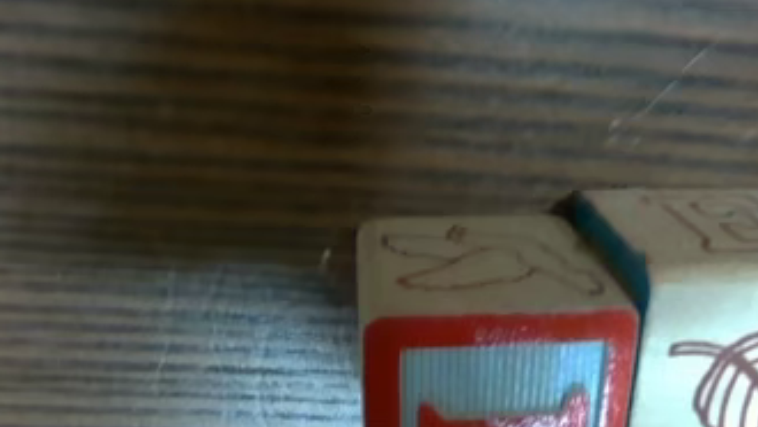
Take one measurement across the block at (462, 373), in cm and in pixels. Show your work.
Real span: about 2.9 cm
Edge pixels: (363, 376), (629, 370)
Span in the image = sqrt((629 - 363)^2 + (376 - 370)^2) = 266 px
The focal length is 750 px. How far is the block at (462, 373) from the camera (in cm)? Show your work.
Depth = focal length * real span / span in the image = 750 * 2.9 / 266 = 8.2 cm
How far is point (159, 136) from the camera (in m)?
0.10
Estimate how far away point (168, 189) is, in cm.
9.9
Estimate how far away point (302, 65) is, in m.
0.09
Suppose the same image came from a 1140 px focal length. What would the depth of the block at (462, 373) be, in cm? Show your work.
Depth = focal length * real span / span in the image = 1140 * 2.9 / 266 = 12.4 cm
